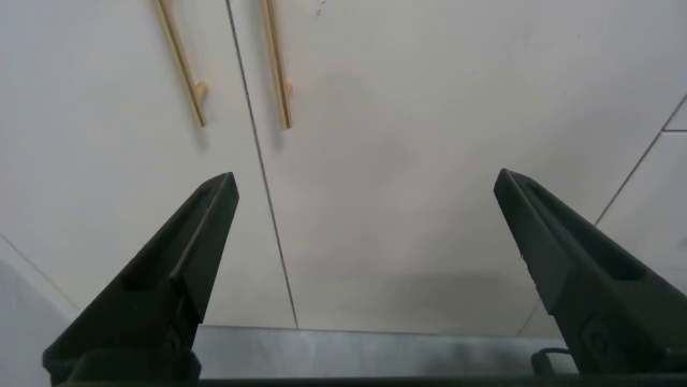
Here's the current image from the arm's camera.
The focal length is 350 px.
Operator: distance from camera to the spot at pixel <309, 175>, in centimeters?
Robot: 38.3 centimeters from the camera.
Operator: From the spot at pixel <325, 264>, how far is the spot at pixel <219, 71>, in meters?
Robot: The distance is about 0.302 meters.
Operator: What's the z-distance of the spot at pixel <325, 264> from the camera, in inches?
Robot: Depth: 19.9 inches.
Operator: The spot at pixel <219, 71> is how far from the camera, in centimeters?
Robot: I'd estimate 30.3 centimeters.
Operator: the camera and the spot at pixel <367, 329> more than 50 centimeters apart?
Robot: yes
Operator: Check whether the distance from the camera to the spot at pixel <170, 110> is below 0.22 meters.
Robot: no
